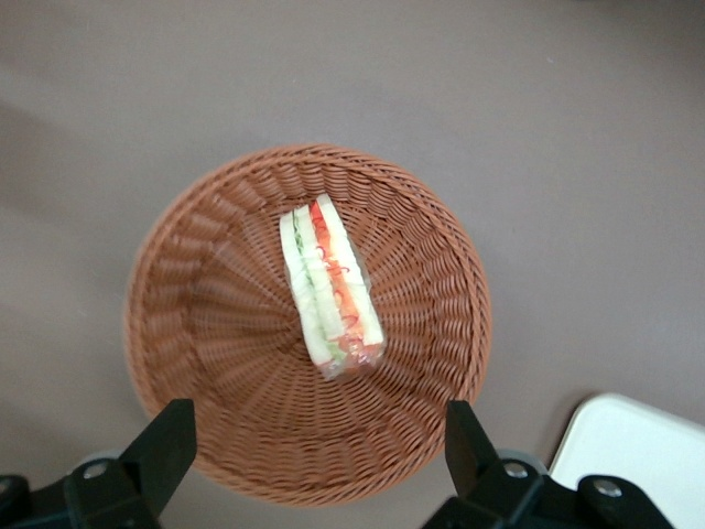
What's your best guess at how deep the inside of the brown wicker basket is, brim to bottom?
46 mm.
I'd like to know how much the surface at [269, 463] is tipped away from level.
57 degrees.
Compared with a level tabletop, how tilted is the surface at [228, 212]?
58 degrees.
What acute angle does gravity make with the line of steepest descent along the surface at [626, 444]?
90 degrees.
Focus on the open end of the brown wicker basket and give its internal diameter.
273 mm.
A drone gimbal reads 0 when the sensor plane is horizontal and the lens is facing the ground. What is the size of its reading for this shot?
3 degrees.
